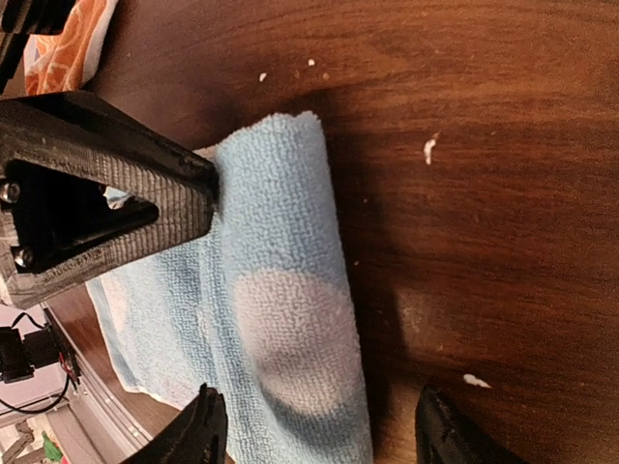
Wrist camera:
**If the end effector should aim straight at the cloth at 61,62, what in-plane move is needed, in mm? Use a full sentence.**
In the wrist camera view, aligning the jaws with the cloth at 61,62 takes a move of 249 millimeters to the left and 147 millimeters up.

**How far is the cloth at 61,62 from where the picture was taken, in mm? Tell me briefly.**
The depth at the cloth at 61,62 is 223 millimeters.

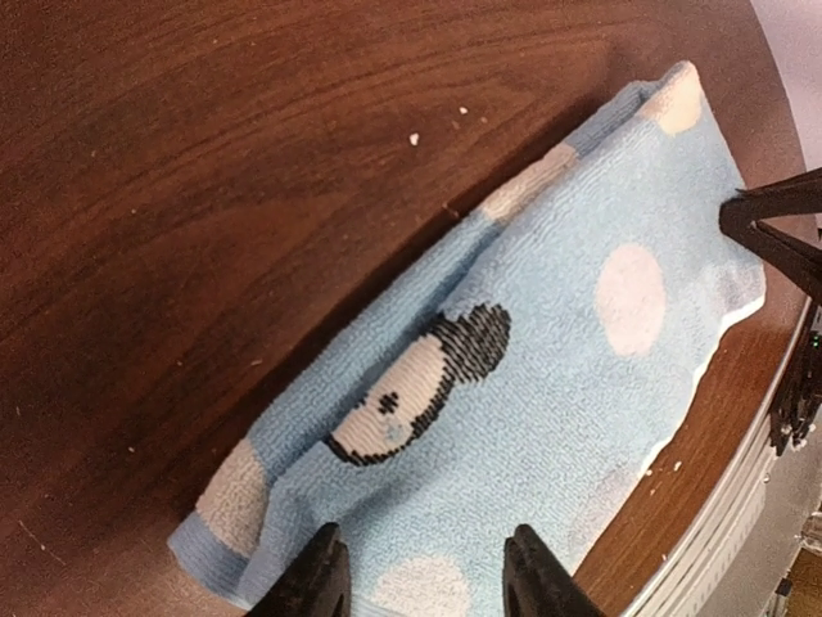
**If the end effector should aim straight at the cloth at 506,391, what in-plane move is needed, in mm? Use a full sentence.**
In the wrist camera view, aligning the jaws with the cloth at 506,391 takes a move of 23 millimeters to the right and 17 millimeters up.

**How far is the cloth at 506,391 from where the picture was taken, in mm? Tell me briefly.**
The depth at the cloth at 506,391 is 124 millimeters.

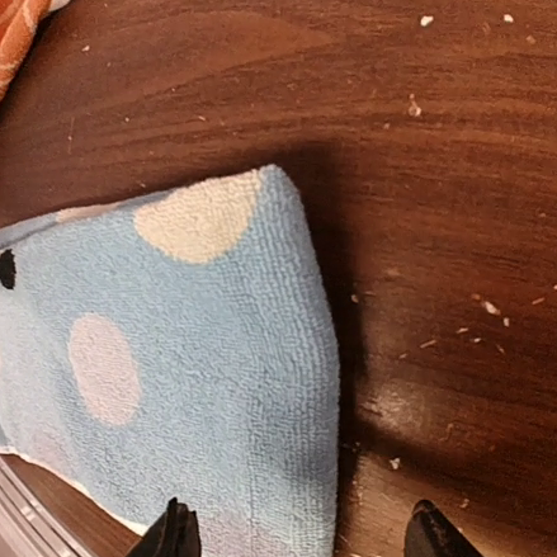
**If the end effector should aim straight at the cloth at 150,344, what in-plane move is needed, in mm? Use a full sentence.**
In the wrist camera view, aligning the jaws with the cloth at 150,344 takes a move of 48 millimeters to the left and 19 millimeters up.

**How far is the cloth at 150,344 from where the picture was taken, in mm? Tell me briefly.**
The depth at the cloth at 150,344 is 132 millimeters.

